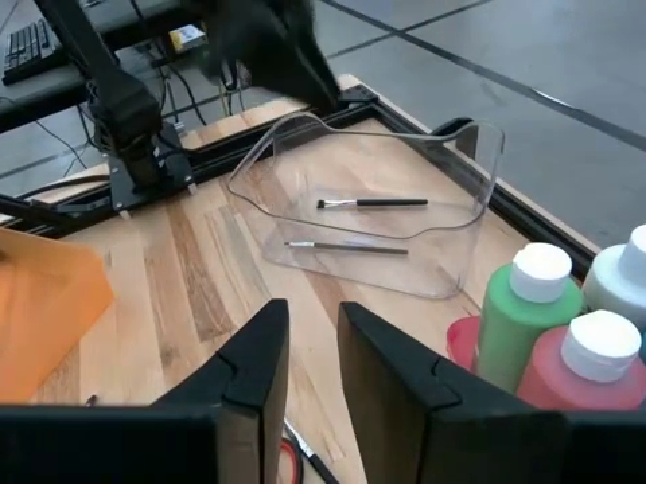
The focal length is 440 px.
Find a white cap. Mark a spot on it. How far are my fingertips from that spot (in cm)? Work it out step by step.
Where the fingertips would meet: at (317, 319), depth ≈ 10.9 cm
White cap: at (600, 347), depth ≈ 19.6 cm
Forward = object depth - fingertip depth = 19.6 - 10.9 = 8.7 cm
Right of the fingertips ≈ 13.7 cm
Down from the fingertips ≈ 2.8 cm
Straight-line distance = √(forward² + right² + down²) = √(8.7² + 13.7² + 2.8²) = 16.5 cm
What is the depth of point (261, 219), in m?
0.58
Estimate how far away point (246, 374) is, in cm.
6.8
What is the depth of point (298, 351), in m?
0.42
